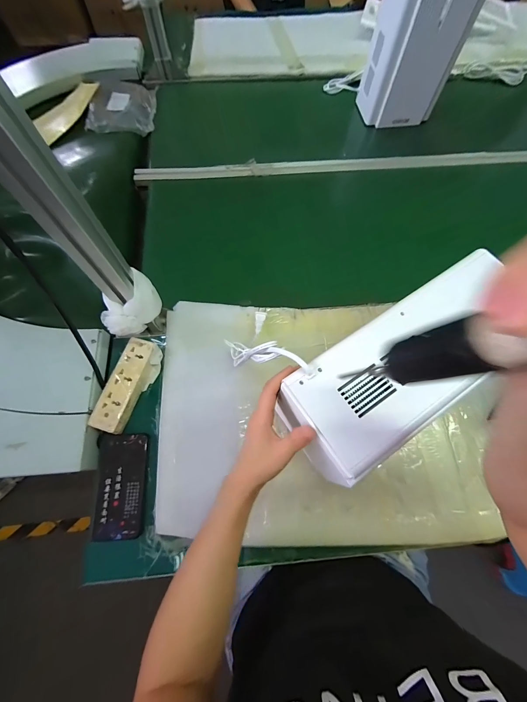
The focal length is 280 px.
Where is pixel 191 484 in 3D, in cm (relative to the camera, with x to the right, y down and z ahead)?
(-12.5, 23.1, 48.8)

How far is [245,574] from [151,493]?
9.10 inches

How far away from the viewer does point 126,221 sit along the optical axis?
73.5 centimetres

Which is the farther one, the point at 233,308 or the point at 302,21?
the point at 302,21

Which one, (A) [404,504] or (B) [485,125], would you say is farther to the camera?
(B) [485,125]

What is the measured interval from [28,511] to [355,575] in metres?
1.472

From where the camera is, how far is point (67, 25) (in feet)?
4.948

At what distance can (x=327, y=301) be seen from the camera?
817 millimetres

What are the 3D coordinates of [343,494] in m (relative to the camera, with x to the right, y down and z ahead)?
(0.128, 0.231, 0.455)

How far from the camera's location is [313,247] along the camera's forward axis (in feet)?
2.593

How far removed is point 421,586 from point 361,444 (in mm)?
413

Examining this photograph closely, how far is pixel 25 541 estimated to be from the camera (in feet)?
3.783

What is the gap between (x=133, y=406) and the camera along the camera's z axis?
0.500 meters

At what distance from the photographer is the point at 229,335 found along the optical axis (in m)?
0.575

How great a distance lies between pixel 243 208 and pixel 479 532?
847 millimetres

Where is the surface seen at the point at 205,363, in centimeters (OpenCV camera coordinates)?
(-11.4, 2.5, 55.7)

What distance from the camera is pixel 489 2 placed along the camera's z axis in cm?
101.2

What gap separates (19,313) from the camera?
0.617 m

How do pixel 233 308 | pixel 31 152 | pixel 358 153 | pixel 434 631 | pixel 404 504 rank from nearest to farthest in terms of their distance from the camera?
pixel 31 152
pixel 434 631
pixel 404 504
pixel 233 308
pixel 358 153

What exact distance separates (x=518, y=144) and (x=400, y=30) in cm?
65.8

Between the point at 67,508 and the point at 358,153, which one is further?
the point at 67,508

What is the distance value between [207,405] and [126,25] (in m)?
2.109

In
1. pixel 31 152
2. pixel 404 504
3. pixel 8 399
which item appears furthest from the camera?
pixel 8 399
